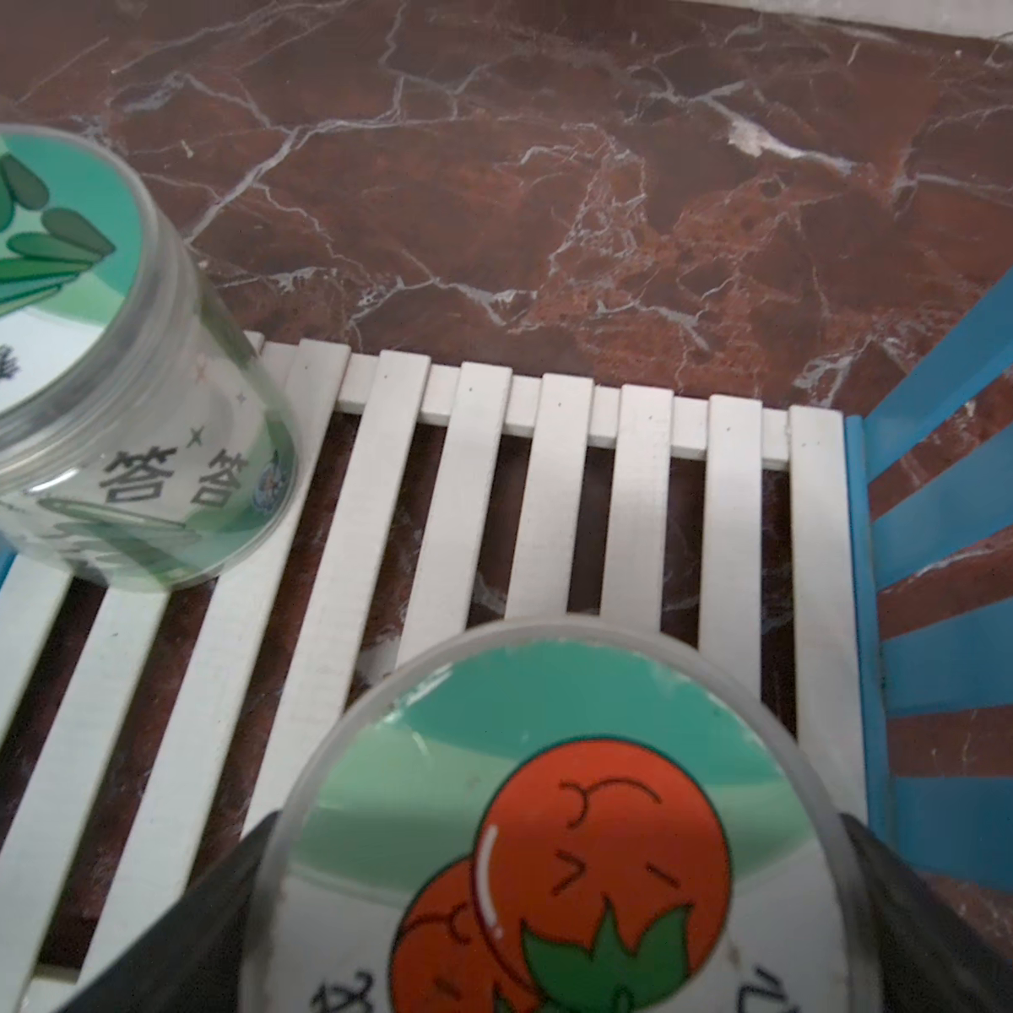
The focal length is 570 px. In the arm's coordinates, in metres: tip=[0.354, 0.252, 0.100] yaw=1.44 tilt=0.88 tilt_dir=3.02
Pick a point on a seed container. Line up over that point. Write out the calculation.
Seed container: at (551, 788)
Spot straight below the gripper: (558, 836)
Gap right in the picture ≈ -0.001 m
Gap up in the picture ≈ 0.007 m
Picture right, in the arm's axes = (cos(yaw), sin(yaw)) = (cos(1.44), sin(1.44)) = (0.130, 0.991)
Picture up, in the arm's axes = (-sin(yaw), cos(yaw)) = (-0.991, 0.130)
Move = gap right × picture right + gap up × picture up = -0.001 × (0.130, 0.991) + 0.007 × (-0.991, 0.130) = (-0.007, 0.000) m
New position = tip + move = (0.354, 0.252) + (-0.007, 0.000) = (0.347, 0.252) m
Distance to move = √((-0.007)² + 0.000²) = 0.007 m
Lined up before moving (within 0.02 m)? 0.007 < 0.02, so yes
